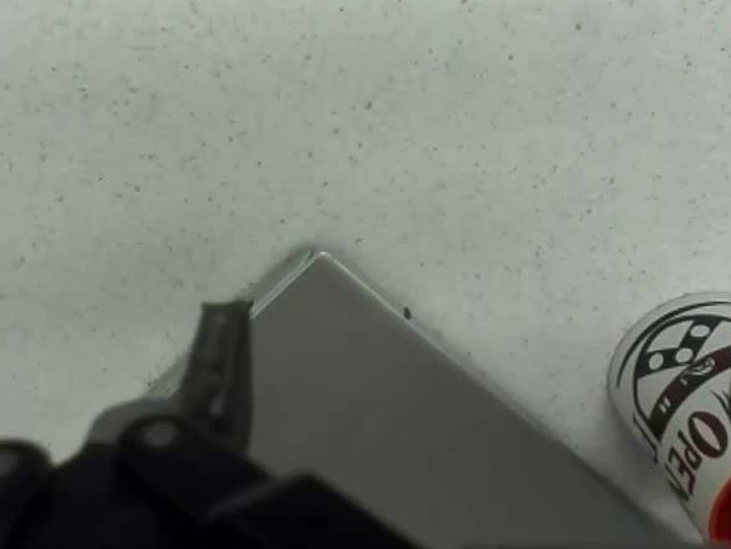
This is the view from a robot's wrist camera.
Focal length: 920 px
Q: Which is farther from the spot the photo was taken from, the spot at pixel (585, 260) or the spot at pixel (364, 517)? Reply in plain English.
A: That's the spot at pixel (585, 260).
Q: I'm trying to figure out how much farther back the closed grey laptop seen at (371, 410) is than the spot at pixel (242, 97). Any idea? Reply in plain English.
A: Something like 62 millimetres.
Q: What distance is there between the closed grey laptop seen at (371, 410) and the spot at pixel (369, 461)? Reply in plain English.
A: Around 30 millimetres, point to point.
